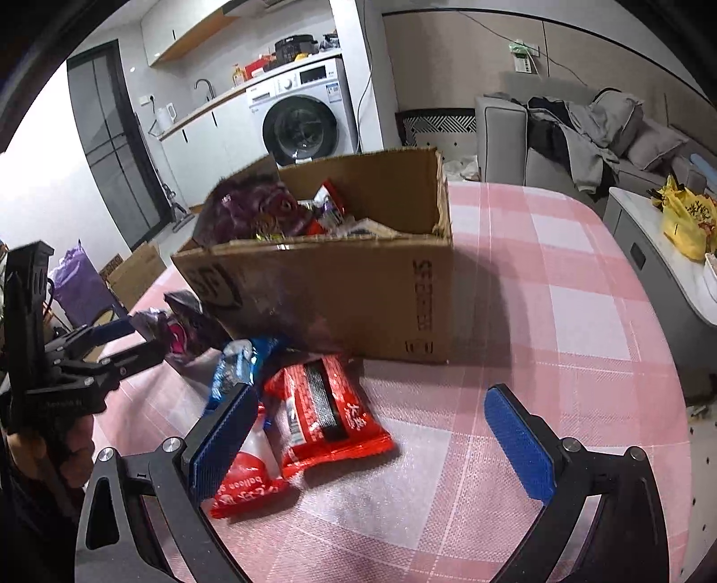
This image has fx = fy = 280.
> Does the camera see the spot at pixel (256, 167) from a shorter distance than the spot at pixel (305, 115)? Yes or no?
Yes
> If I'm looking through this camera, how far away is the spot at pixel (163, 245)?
Roughly 211.1cm.
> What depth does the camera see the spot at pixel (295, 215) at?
Its depth is about 19.3cm.
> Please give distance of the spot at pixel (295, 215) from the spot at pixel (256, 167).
~5.1cm
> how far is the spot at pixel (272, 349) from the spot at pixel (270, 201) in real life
~11.2cm
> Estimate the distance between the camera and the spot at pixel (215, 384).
The camera is 18.5cm from the spot at pixel (215, 384).
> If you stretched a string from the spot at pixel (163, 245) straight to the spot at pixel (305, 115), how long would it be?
Straight line: 190.6cm.
